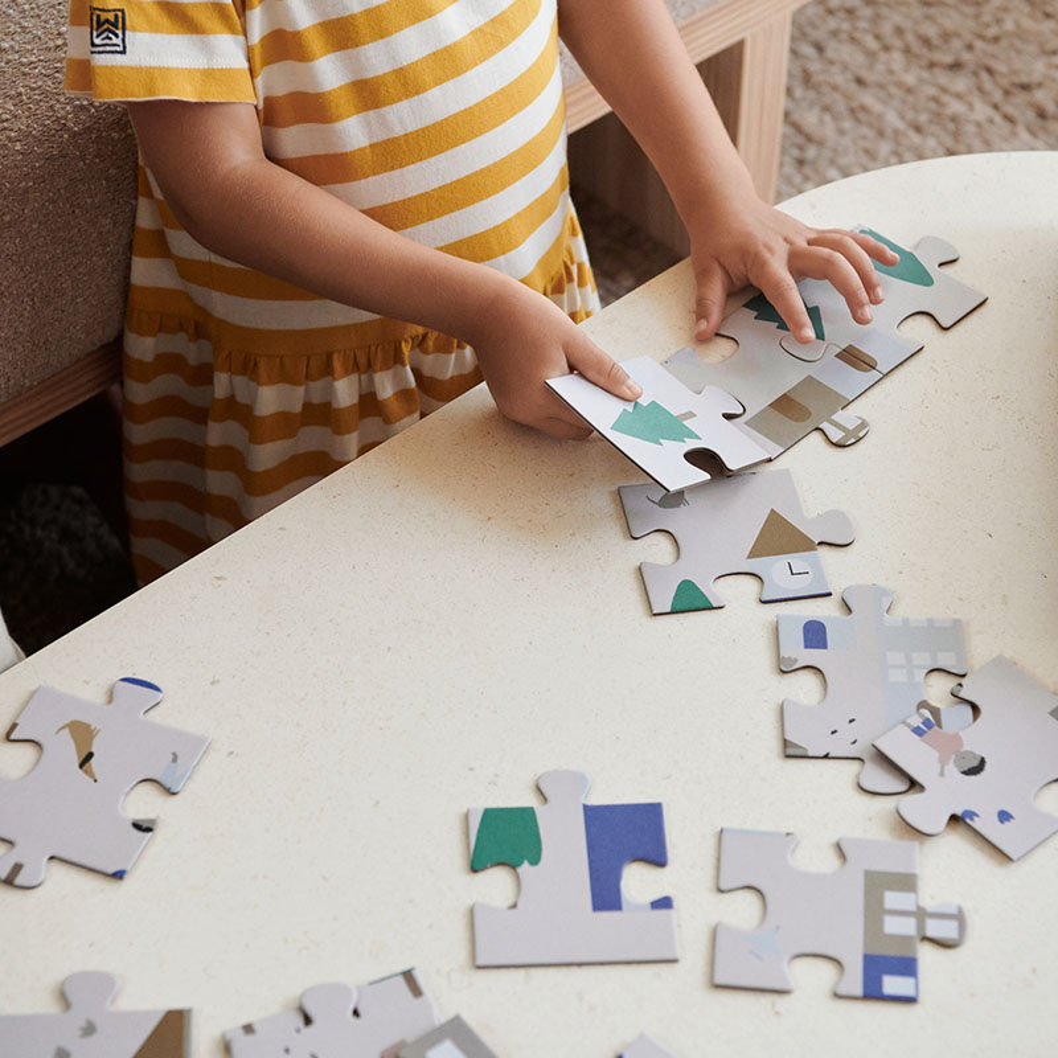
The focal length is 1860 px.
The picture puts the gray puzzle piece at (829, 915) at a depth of 76 cm.
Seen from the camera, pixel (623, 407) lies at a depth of 91 cm.
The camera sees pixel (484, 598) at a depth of 86 cm.
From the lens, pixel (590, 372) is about 92 cm away.
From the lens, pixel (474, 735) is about 81 cm away.
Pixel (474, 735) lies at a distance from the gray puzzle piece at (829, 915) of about 17 cm.
